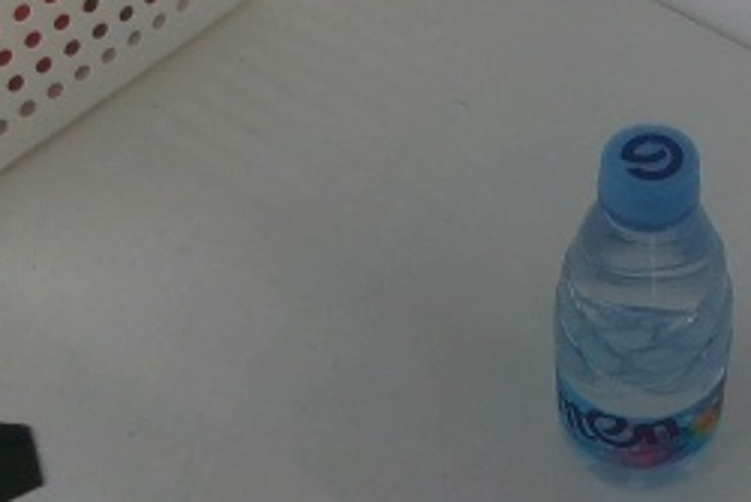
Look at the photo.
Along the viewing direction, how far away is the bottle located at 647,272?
The depth is 44.5 cm.

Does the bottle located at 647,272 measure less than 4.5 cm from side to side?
no

